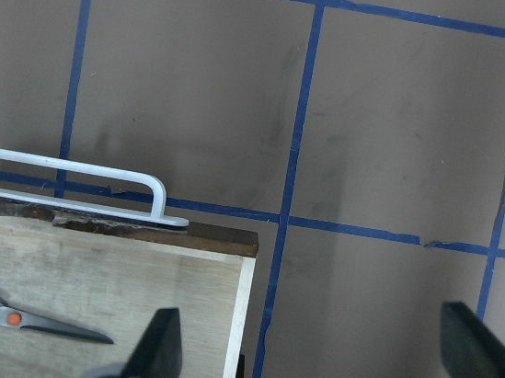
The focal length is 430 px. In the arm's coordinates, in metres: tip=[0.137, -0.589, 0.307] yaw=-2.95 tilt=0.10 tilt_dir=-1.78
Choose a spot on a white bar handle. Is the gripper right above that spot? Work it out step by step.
White bar handle: at (58, 164)
Going straight down, the gripper lands at: (279, 208)
Error right in the image ≈ -0.167 m
Error up in the image ≈ 0.056 m
Image right, in the arm's axes = (cos(yaw), sin(yaw)) = (cos(-2.95), sin(-2.95)) = (-0.982, -0.190)
Image up, in the arm's axes = (-sin(yaw), cos(yaw)) = (0.190, -0.982)
Move = error right × image right + error up × image up = -0.167 × (-0.982, -0.190) + 0.056 × (0.190, -0.982) = (0.175, -0.023) m
Target = tip + move = (0.137, -0.589) + (0.175, -0.023) = (0.312, -0.612) m
Length of the move = √(0.175² + (-0.023)²) = 0.177 m
Lined up (within 0.02 m)? 0.177 ≥ 0.02, so no
